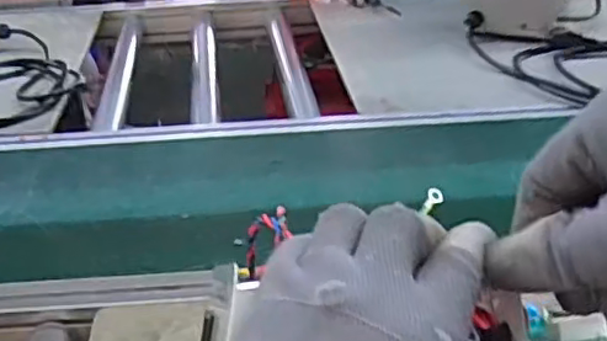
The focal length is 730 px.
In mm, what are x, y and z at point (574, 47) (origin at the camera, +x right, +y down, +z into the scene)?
(438, -198, 1247)

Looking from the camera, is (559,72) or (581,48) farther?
(581,48)

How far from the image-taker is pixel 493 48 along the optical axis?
1.236 m

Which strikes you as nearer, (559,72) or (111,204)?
(111,204)

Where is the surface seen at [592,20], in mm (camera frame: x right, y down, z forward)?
(498, -258, 1333)

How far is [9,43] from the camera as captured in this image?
51.74 inches

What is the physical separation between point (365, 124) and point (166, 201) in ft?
1.054

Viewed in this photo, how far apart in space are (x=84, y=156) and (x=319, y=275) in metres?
0.754

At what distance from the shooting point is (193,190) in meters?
0.861

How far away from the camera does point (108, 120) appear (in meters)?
1.121

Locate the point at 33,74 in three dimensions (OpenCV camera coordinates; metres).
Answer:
(-0.439, -0.157, 1.159)

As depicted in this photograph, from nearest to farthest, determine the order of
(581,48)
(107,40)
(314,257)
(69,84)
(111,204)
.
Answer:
1. (314,257)
2. (111,204)
3. (69,84)
4. (581,48)
5. (107,40)

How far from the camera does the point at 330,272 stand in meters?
0.232

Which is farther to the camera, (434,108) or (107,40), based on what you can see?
(107,40)

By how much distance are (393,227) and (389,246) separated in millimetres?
11

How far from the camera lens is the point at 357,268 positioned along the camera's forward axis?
0.756 ft

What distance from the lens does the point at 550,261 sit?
9.52 inches

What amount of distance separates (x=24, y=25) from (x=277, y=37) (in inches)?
20.41

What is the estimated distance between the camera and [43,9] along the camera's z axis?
152.1cm

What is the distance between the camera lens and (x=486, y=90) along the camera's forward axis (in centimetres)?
109.9

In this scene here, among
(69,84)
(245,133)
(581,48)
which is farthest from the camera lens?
(581,48)

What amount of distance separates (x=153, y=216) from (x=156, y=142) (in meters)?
0.175

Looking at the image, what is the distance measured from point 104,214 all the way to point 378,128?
400 millimetres
